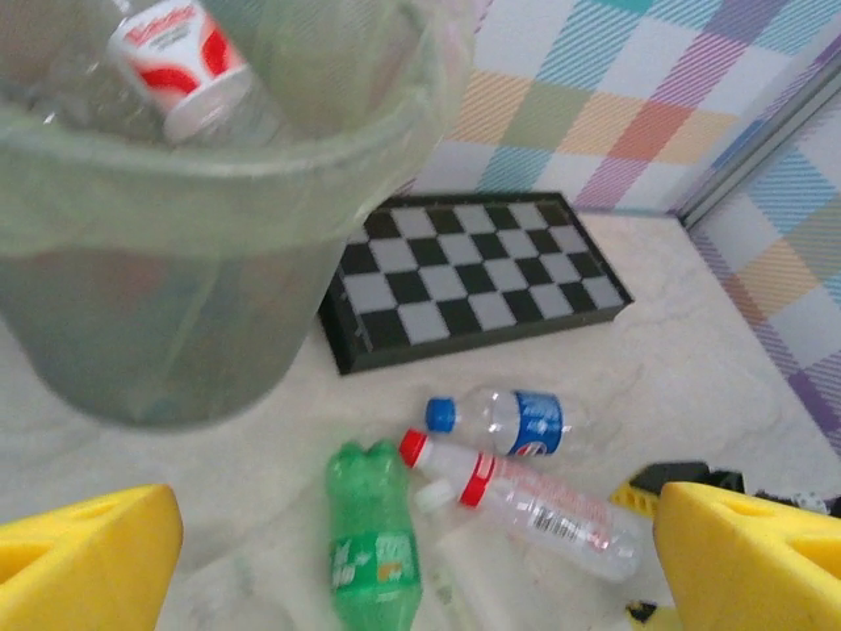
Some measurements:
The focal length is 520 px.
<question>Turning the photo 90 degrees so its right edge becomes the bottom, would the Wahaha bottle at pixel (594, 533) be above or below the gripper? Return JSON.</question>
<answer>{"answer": "below"}</answer>
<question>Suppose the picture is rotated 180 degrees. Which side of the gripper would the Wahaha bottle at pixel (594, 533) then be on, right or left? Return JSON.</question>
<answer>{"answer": "left"}</answer>
